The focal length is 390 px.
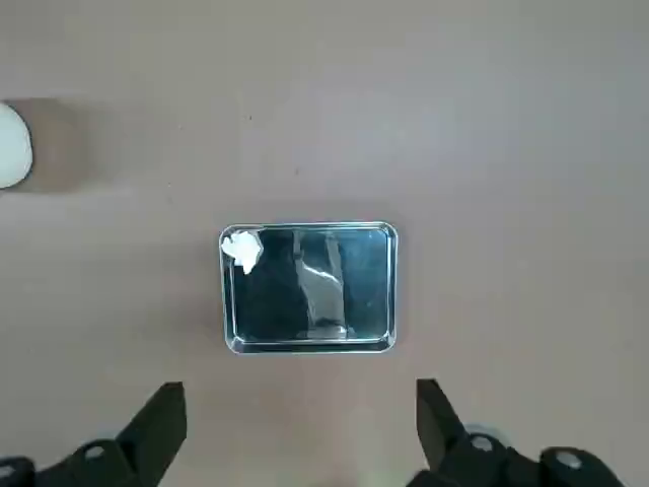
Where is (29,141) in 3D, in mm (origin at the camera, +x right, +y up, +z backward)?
(-434, 152, -571)

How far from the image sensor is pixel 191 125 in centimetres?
57.2

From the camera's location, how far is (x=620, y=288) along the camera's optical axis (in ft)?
1.984

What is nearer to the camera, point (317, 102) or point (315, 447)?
point (317, 102)

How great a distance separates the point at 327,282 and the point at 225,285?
157 millimetres

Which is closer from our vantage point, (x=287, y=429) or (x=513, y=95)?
(x=513, y=95)

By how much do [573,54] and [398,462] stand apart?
0.683 meters

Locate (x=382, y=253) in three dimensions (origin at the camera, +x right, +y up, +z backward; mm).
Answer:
(86, -12, -597)

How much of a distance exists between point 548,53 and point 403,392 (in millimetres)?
551

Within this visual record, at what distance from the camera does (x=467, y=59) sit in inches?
21.75

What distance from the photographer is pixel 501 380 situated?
0.631 meters

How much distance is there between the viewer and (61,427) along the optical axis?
650 mm

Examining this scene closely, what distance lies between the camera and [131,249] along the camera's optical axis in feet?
1.973

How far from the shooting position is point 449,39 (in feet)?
1.799

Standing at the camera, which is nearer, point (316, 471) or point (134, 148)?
point (134, 148)

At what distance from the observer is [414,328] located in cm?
61.9

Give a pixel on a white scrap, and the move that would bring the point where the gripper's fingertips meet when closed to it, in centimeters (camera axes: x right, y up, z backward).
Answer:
(243,250), offset (-11.6, 4.7, -44.2)

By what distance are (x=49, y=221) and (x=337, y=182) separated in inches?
17.45
